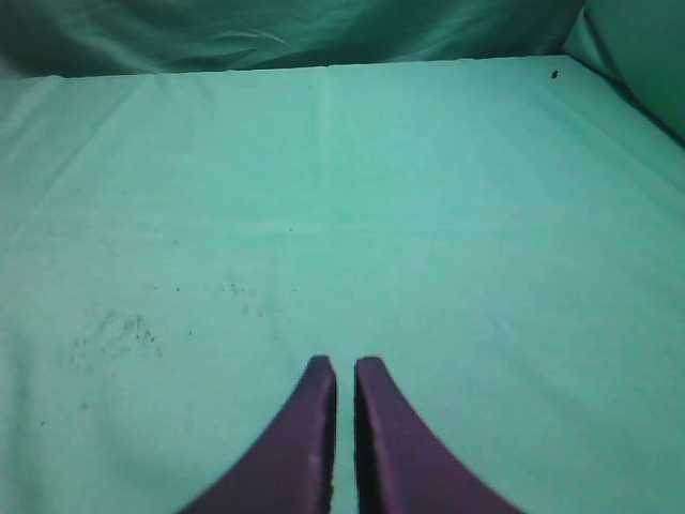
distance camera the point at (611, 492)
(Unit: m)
approx. 0.229 m
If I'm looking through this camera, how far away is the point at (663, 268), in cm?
approx. 33.7 cm
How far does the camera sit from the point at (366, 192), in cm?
approx. 42.6 cm
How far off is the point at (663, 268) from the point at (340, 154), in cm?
approx. 26.7 cm
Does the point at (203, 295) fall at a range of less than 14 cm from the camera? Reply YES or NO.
NO
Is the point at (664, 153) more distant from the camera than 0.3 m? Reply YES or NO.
YES
